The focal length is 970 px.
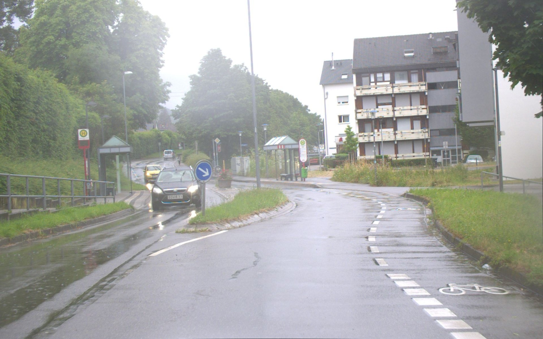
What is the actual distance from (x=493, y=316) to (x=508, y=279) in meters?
2.74

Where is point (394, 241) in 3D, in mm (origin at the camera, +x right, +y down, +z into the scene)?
(2350, 1399, 18200)

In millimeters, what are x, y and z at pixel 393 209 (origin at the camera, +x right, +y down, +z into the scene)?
(3585, 1245, 28017)

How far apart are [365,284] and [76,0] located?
66.8 m

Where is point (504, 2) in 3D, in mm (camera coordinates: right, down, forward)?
(3141, -2185, 12989)

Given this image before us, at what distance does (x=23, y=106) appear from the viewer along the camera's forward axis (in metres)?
40.3

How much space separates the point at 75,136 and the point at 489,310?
42387 mm

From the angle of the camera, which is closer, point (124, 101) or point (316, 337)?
point (316, 337)

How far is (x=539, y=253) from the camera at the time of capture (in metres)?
13.4

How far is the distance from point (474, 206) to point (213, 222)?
6.13 meters

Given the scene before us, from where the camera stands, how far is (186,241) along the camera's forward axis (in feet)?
62.1

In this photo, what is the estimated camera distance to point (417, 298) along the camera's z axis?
11.0m

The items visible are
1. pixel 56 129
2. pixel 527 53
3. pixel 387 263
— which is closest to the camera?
pixel 527 53

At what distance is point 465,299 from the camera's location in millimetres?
10993

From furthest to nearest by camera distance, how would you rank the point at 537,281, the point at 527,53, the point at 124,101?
the point at 124,101
the point at 527,53
the point at 537,281

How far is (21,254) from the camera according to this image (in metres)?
20.8

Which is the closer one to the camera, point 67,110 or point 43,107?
point 43,107

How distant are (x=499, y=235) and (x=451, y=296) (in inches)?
189

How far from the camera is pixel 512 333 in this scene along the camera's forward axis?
29.0ft

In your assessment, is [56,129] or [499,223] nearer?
[499,223]

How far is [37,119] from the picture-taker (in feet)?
138

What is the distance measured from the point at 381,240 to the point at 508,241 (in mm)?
4084

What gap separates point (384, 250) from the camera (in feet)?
54.7
